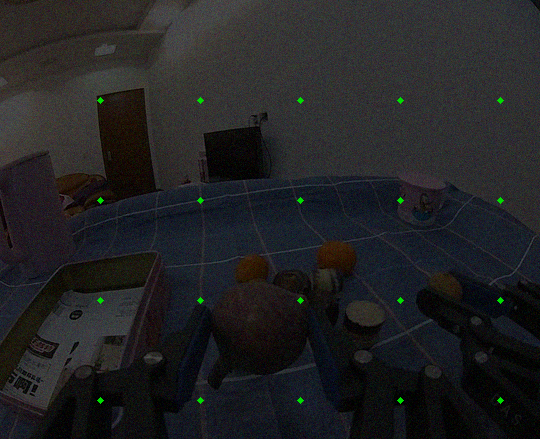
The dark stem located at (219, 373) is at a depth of 11 centimeters.
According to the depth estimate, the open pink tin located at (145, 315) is 16 centimeters from the camera.
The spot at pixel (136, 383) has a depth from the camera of 5 centimeters.
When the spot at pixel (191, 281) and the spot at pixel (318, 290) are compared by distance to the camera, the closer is the spot at pixel (318, 290).
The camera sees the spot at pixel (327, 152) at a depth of 140 centimeters.
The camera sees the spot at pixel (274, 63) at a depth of 148 centimeters.
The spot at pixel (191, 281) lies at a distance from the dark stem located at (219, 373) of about 18 centimeters.
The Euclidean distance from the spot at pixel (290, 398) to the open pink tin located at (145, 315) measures 13 centimeters.
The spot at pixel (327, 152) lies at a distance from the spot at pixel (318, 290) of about 132 centimeters.
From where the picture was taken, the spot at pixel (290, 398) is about 13 centimeters away.
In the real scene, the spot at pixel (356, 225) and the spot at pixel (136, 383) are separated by 41 centimeters, point to point.
